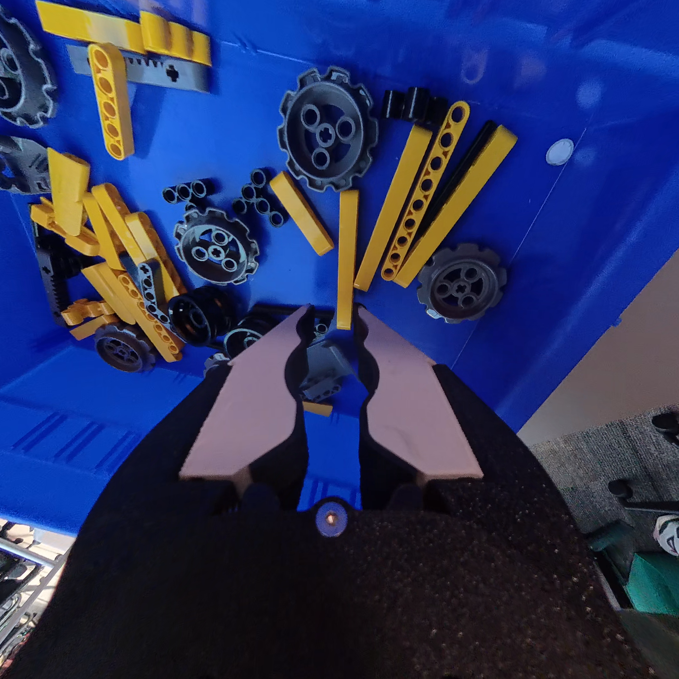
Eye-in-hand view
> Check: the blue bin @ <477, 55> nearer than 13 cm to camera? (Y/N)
Y
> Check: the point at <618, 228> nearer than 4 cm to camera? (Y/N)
N
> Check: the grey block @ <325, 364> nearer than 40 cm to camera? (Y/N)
Y
